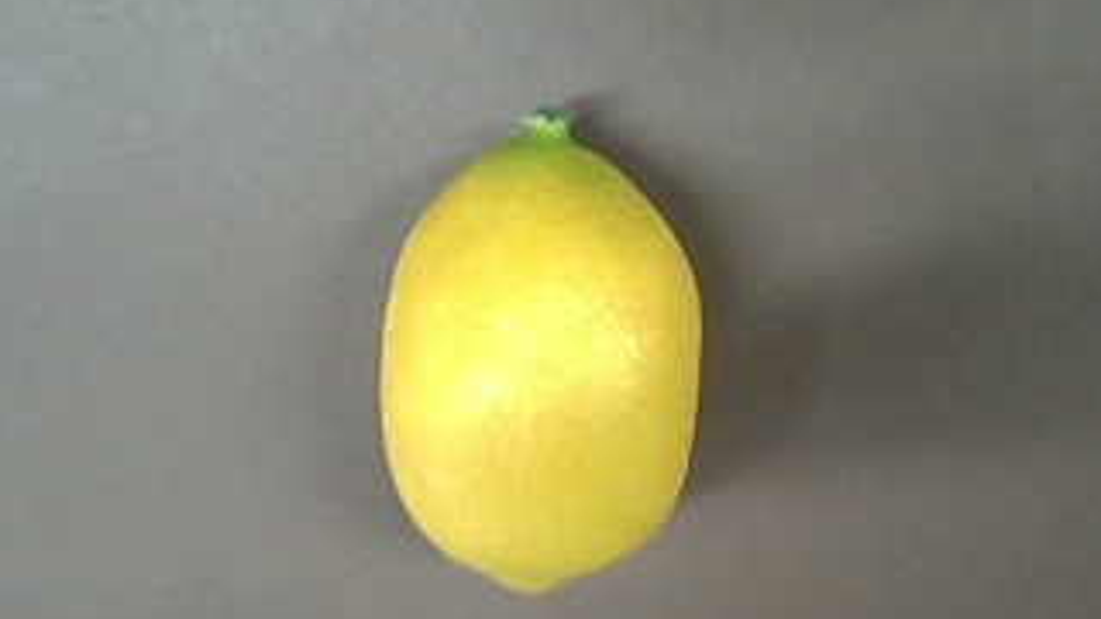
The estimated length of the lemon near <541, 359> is 92 mm.
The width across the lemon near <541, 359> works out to 60 mm.
